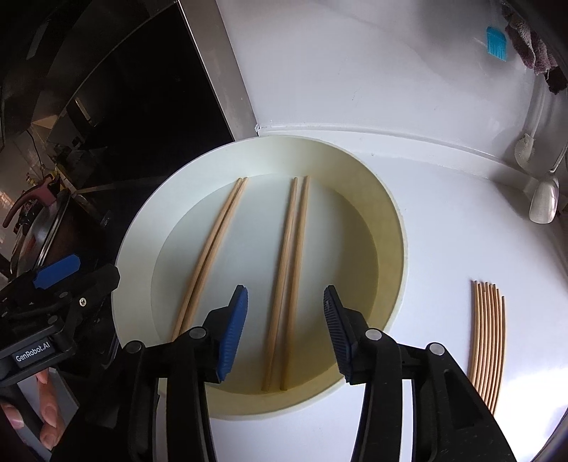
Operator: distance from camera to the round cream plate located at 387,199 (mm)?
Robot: Roughly 167 millimeters.
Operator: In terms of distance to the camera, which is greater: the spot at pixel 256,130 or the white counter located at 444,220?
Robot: The farther one is the spot at pixel 256,130.
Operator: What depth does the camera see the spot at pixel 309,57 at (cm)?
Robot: Roughly 21.4 centimeters from the viewpoint.
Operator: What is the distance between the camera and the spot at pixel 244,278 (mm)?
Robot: It's roughly 214 millimeters from the lens.
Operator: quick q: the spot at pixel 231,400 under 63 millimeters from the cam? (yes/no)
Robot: No
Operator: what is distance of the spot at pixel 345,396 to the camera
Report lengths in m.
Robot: Depth: 0.158 meters.
